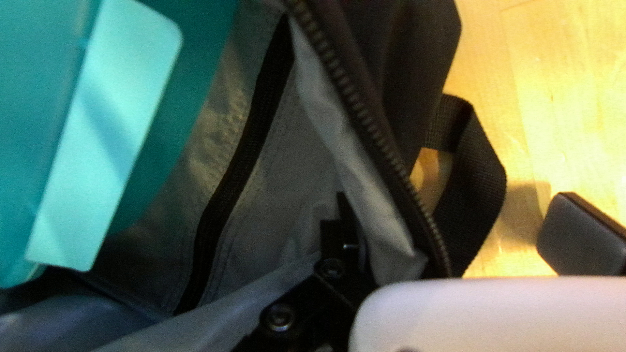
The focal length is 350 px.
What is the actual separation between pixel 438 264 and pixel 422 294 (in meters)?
0.032

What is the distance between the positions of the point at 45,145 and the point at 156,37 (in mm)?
56

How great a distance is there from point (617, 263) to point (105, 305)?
0.249 metres

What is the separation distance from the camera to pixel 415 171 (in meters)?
0.175

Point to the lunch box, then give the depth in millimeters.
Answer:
(108, 130), 113 millimeters

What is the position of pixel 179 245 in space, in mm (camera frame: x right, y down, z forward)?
(-79, 36, 207)

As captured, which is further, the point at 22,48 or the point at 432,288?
the point at 22,48

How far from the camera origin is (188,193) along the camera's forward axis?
195mm

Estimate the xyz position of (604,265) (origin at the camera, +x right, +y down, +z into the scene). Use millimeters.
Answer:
(101, 27, 119)

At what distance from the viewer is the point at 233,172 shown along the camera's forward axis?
0.182 metres

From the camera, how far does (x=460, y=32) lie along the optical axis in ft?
0.497

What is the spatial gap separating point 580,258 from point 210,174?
16.9cm

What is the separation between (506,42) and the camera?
153 millimetres

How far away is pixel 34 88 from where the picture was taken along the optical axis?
11.4 cm

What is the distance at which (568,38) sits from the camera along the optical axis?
0.145 meters

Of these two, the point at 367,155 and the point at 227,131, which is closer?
the point at 367,155

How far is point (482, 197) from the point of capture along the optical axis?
0.520 feet

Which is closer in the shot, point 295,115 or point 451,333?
point 451,333
